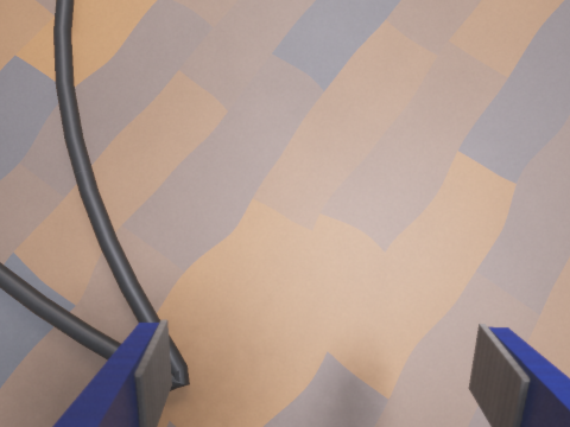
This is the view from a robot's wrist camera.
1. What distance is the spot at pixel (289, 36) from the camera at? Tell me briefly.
Around 0.197 meters.
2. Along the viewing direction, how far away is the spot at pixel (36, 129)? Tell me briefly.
The depth is 0.185 meters.
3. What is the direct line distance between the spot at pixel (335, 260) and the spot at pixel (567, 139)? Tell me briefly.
Just about 0.109 meters.
